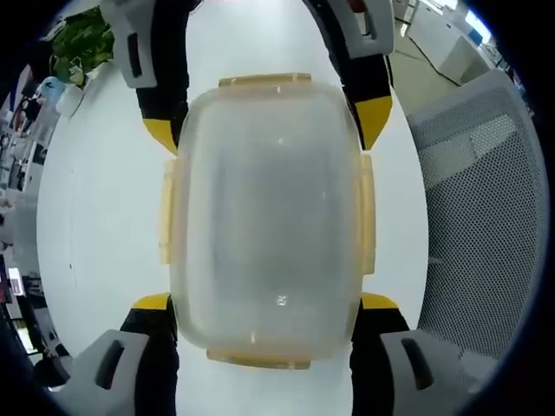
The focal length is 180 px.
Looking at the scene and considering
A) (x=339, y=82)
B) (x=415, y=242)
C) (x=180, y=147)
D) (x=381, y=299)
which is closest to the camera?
(x=381, y=299)

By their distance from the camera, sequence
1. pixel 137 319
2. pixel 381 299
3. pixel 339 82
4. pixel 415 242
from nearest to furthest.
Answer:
1. pixel 137 319
2. pixel 381 299
3. pixel 415 242
4. pixel 339 82

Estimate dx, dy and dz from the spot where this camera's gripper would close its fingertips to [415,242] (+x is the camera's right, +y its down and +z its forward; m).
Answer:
(0.148, -0.017, 0.020)

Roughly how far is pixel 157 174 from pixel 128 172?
0.06 meters

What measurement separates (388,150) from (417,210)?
70mm

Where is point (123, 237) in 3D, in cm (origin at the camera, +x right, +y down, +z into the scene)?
(-19.1, 3.6, 17.5)

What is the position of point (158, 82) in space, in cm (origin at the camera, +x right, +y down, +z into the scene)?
(-5.9, -6.5, 6.3)

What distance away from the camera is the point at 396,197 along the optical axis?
0.499 ft

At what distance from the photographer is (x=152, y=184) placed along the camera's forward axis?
17.7 centimetres

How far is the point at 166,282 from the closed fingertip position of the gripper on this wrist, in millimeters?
123

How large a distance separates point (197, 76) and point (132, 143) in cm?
13.1

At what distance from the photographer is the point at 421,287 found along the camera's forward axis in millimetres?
137

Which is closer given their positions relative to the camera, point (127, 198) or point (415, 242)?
point (415, 242)

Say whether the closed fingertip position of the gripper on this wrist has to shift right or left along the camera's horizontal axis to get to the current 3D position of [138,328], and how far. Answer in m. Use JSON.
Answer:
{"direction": "left", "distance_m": 0.058}

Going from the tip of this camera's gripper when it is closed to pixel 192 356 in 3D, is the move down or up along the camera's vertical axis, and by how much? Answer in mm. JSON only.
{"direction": "down", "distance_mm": 125}

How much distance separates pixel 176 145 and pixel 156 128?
0.063 feet

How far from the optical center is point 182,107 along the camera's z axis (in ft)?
0.30

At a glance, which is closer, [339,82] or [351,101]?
[351,101]

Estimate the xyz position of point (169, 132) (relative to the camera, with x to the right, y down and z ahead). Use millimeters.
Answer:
(-65, -48, 95)

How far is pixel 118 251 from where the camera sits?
0.570 ft

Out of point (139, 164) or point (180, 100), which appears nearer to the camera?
point (180, 100)

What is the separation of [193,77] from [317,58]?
17.3cm

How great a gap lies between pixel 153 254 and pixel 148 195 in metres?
0.07

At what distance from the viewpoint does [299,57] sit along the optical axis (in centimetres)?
18.1

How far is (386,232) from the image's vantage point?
0.15m

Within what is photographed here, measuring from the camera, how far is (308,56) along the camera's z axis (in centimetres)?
18.0

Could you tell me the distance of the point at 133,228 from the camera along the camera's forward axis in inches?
6.85
